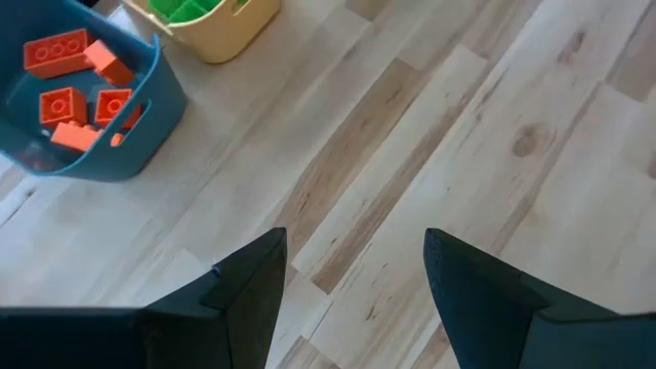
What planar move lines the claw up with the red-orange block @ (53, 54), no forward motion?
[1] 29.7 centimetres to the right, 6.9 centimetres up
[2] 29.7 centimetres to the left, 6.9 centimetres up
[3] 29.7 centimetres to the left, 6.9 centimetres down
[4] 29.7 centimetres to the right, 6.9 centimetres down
2
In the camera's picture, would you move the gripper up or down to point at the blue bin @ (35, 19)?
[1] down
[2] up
2
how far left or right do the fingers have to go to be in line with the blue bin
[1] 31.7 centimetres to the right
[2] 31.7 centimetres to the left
2
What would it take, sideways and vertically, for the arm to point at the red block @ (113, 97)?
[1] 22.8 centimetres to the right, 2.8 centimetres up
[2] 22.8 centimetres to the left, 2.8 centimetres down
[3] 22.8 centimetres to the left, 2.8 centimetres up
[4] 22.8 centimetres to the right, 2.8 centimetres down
3
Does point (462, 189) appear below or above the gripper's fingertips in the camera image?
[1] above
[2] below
1
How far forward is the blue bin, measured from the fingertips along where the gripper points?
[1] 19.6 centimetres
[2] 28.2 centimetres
2
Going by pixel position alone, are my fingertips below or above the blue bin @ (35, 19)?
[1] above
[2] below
2
